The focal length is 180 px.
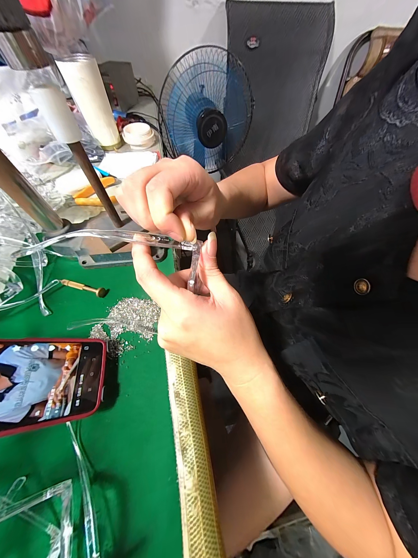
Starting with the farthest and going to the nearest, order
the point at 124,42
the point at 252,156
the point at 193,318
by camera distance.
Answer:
the point at 252,156 → the point at 124,42 → the point at 193,318

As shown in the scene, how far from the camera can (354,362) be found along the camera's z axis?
15.0 centimetres

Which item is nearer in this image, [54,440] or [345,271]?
[345,271]

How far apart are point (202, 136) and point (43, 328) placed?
2.221 ft

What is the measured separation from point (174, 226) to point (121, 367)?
0.673 feet

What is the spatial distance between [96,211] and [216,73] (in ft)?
1.954

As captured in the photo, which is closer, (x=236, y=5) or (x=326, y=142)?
(x=326, y=142)

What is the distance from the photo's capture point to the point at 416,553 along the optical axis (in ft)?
0.429

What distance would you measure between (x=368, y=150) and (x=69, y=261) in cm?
43.7

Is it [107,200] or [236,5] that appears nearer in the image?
[107,200]

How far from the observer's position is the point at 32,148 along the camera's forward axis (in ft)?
1.452

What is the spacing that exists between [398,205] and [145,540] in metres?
0.369

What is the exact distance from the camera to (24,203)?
0.245 m

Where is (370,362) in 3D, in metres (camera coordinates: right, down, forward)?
(0.130, 0.067, 0.141)

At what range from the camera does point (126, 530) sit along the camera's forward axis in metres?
0.164

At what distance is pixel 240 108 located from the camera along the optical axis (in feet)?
2.032

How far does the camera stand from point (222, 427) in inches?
20.35

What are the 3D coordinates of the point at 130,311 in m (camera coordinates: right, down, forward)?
(-0.120, 0.049, 0.268)

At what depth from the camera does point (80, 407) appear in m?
0.184

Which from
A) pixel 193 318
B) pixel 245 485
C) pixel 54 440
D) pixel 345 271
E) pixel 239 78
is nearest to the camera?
pixel 193 318

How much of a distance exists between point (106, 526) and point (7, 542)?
3.65 inches

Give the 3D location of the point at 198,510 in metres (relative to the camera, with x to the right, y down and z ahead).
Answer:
(-0.010, 0.219, 0.167)

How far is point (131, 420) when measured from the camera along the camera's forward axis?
0.206 meters
